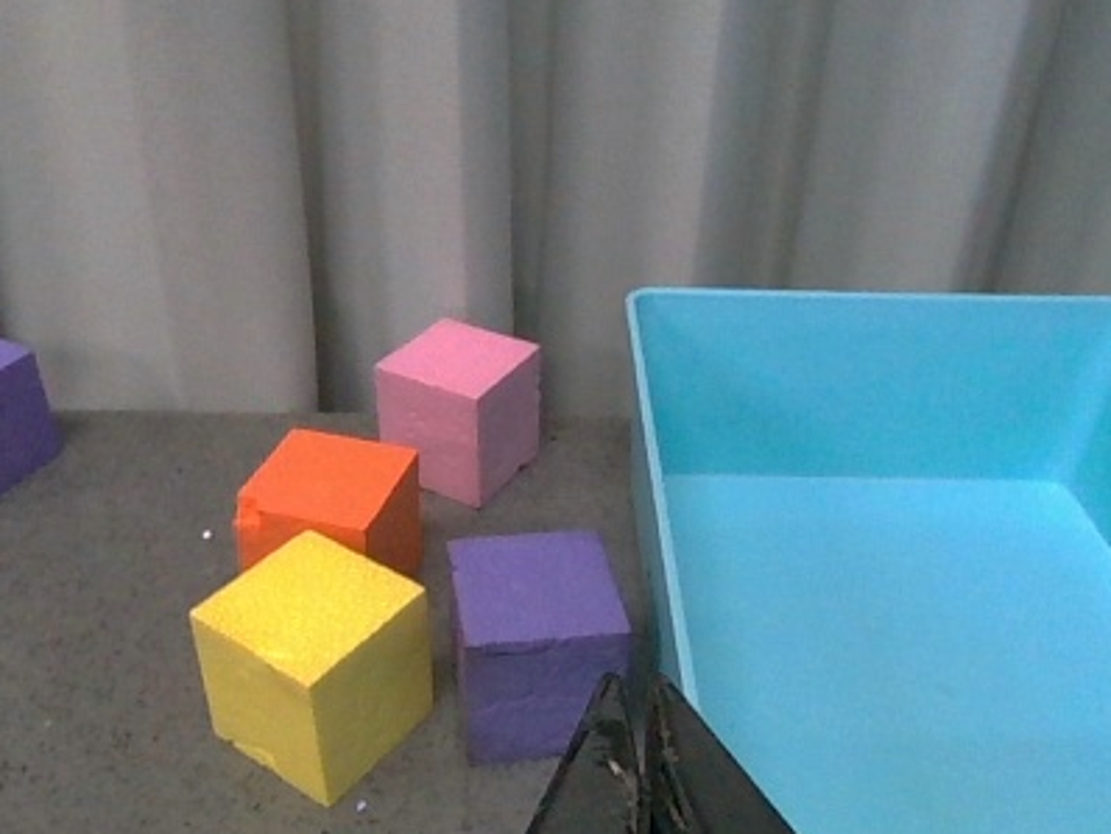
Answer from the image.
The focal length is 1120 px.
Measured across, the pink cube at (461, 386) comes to 8.2cm.
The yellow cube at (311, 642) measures 8.8cm across.
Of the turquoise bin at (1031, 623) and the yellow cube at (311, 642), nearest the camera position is the yellow cube.
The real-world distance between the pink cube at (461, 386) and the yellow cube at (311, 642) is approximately 19.0cm.
